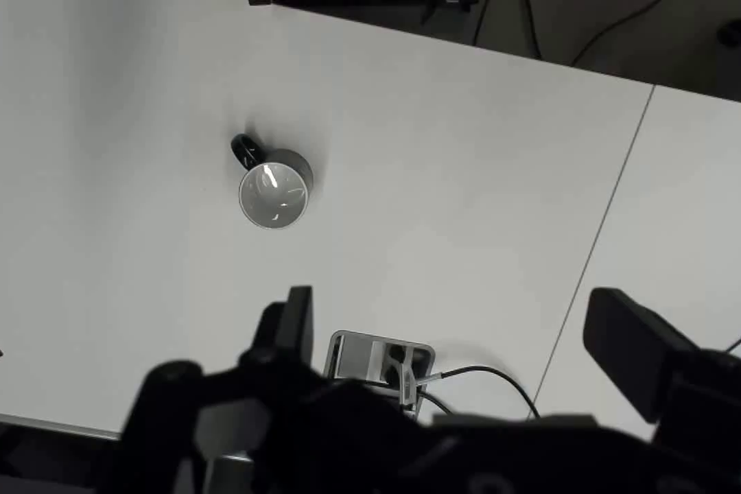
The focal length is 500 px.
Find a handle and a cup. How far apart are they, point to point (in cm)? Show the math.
Handle: pixel (248, 151), depth ≈ 59.0 cm
Cup: pixel (279, 177), depth ≈ 61.9 cm
Gap in the image plane ≈ 4.1 cm
Depth gap = 61.9 - 59.0 = 2.9 cm
Distance = √(gap in the image plane² + depth gap²) = √(4.1² + 2.9²) = 5.0 cm
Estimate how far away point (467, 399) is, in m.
0.802
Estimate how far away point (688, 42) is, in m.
1.277
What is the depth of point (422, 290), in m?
0.737
